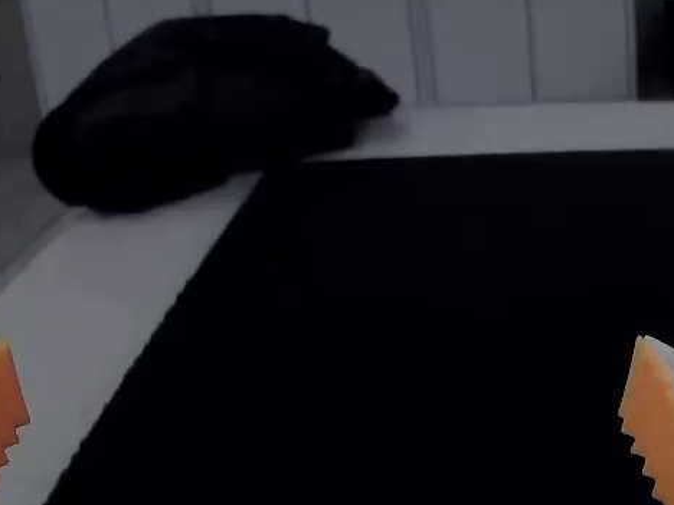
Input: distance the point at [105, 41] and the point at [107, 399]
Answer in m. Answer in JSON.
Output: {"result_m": 3.182}
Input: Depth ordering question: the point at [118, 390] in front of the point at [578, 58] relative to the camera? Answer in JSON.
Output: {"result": true}
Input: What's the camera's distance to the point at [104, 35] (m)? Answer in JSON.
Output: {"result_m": 3.374}
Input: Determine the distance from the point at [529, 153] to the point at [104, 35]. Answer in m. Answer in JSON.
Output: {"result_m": 2.951}
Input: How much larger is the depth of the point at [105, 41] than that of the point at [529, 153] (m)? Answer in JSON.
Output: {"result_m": 2.525}
